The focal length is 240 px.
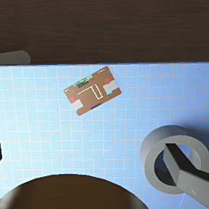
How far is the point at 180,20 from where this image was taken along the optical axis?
124.4cm

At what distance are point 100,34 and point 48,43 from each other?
269mm

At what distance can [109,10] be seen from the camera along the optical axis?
1.219m

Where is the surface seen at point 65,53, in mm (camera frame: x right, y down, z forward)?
(-206, -267, 1264)

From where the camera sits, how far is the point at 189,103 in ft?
1.393

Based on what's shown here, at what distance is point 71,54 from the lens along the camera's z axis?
4.153 feet

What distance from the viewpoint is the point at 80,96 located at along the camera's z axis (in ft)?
1.358

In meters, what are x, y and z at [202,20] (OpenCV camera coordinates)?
(0.487, -0.418, 1.248)

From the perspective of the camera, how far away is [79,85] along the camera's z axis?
409 mm

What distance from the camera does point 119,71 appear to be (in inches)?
15.99

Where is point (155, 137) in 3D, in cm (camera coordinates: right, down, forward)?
(8.4, 5.5, 40.7)

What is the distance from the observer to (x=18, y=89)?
408 mm

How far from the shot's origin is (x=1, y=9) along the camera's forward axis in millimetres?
1197
